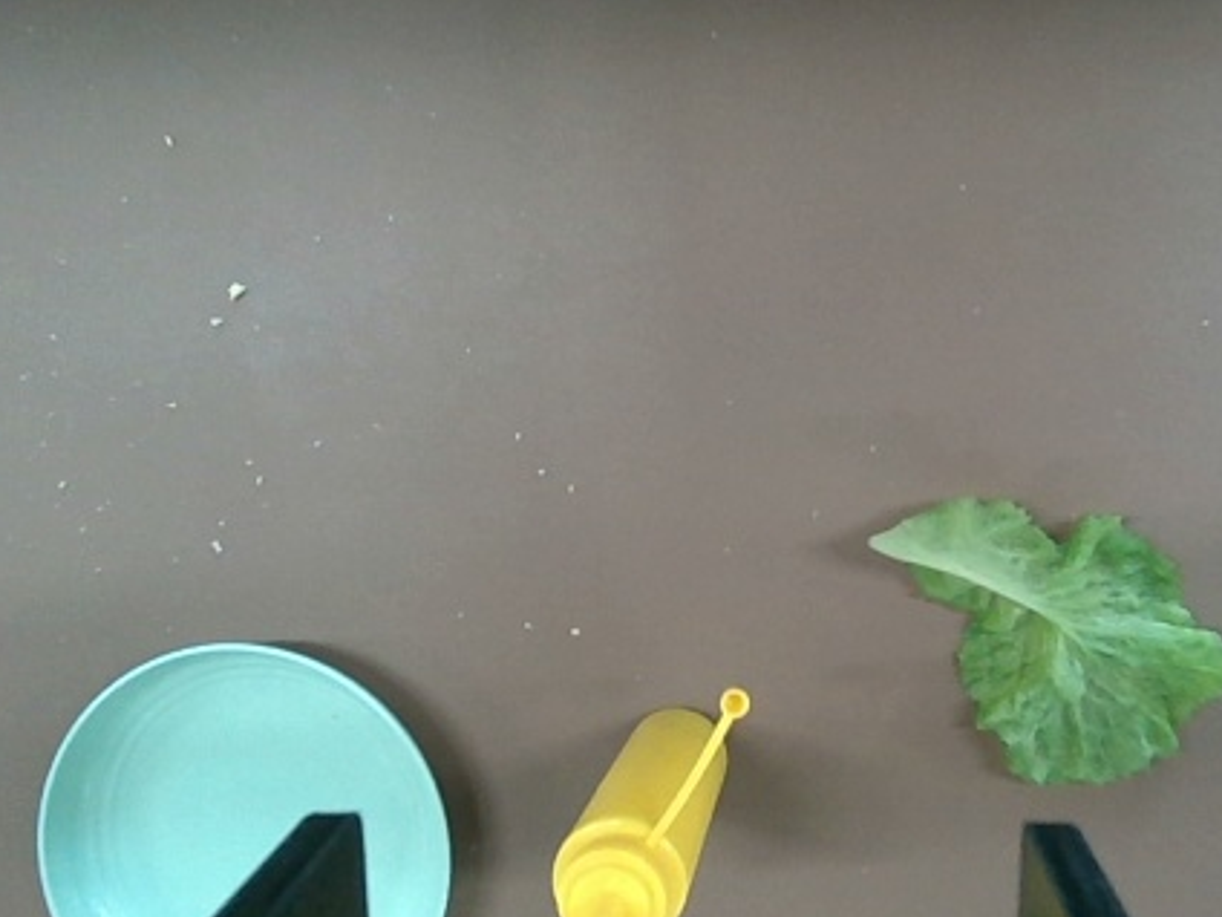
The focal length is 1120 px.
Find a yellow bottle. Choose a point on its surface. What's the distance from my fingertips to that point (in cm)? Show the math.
Where the fingertips would meet: at (703, 846), depth ≈ 16.4 cm
Yellow bottle: at (626, 866), depth ≈ 37.6 cm
Ahead = object depth − fingertip depth = 37.6 − 16.4 = 21.2 cm
Right of the fingertips ≈ -4.0 cm
Down from the fingertips ≈ 8.4 cm
Distance = √(ahead² + right² + down²) = √(21.2² + (-4.0)² + 8.4²) = 23.2 cm
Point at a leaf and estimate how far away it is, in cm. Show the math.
Pixel: (1087, 658)
Edge pixels: (994, 503), (1149, 763)
Size in the image = √((1149 − 994)² + (763 − 503)²) = 303 px
Real size ≈ 13.8 cm
Depth = focal length × real size ÷ size in the image = 1120 × 13.8 ÷ 303 = 51.0 cm
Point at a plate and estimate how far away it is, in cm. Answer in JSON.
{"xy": [214, 745], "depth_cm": 53.3}
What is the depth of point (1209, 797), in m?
0.514
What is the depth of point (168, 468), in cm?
53.4
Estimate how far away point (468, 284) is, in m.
0.521
